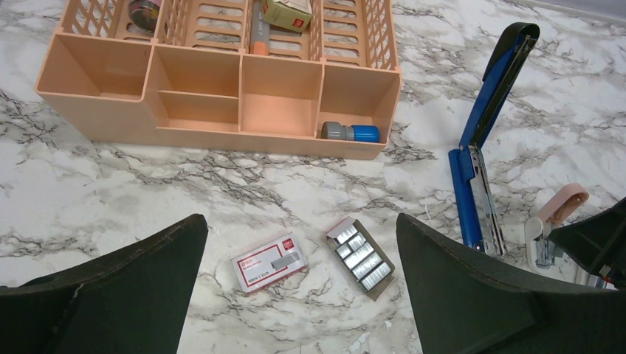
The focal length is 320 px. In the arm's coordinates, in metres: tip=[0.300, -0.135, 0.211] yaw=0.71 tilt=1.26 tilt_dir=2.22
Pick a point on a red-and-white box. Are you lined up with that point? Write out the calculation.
Red-and-white box: at (269, 261)
Spot straight below the gripper: (273, 268)
Offset right in the picture ≈ -0.003 m
Offset up in the picture ≈ 0.007 m
Picture right, in the arm's axes = (cos(yaw), sin(yaw)) = (cos(0.71), sin(0.71)) = (0.758, 0.652)
Picture up, in the arm's axes = (-sin(yaw), cos(yaw)) = (-0.652, 0.758)
Move = offset right × picture right + offset up × picture up = -0.003 × (0.758, 0.652) + 0.007 × (-0.652, 0.758) = (-0.007, 0.003) m
Target = tip + move = (0.300, -0.135) + (-0.007, 0.003) = (0.293, -0.132) m
Length of the move = √((-0.007)² + 0.003²) = 0.008 m
Lined up (within 0.02 m)? 0.008 < 0.02, so yes
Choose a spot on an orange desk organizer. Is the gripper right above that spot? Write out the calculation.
Orange desk organizer: at (222, 96)
Spot straight below the gripper: (273, 268)
Offset right in the picture ≈ -0.061 m
Offset up in the picture ≈ 0.161 m
Picture right, in the arm's axes = (cos(yaw), sin(yaw)) = (cos(0.71), sin(0.71)) = (0.758, 0.652)
Picture up, in the arm's axes = (-sin(yaw), cos(yaw)) = (-0.652, 0.758)
Move = offset right × picture right + offset up × picture up = -0.061 × (0.758, 0.652) + 0.161 × (-0.652, 0.758) = (-0.151, 0.082) m
Target = tip + move = (0.300, -0.135) + (-0.151, 0.082) = (0.149, -0.053) m
Length of the move = √((-0.151)² + 0.082²) = 0.172 m
Lined up (within 0.02 m)? 0.172 ≥ 0.02, so no
